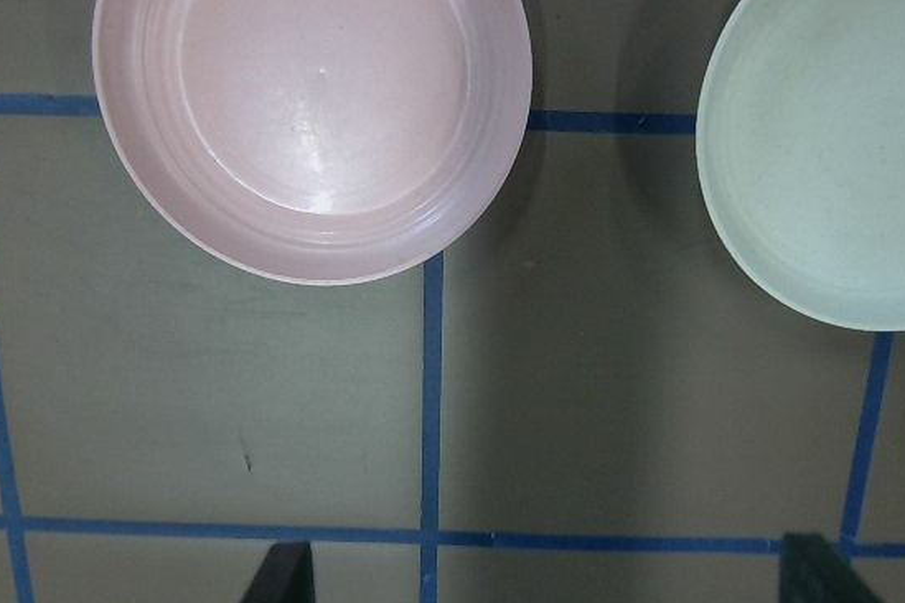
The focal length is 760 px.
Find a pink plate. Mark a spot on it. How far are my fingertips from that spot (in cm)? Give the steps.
Where the fingertips would meet: pixel (541, 553), depth: about 16.0 cm
Pink plate: pixel (315, 63), depth: about 36.8 cm
Ahead = object depth - fingertip depth = 36.8 - 16.0 = 20.8 cm
Right of the fingertips: about -9.3 cm
Down from the fingertips: about -16.2 cm
Total distance = sqrt(ahead^2 + right^2 + down^2) = sqrt(20.8^2 + (-9.3)^2 + (-16.2)^2) = 28.0 cm
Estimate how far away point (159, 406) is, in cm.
42.2
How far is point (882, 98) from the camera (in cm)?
36.6
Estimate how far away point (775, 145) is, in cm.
37.1
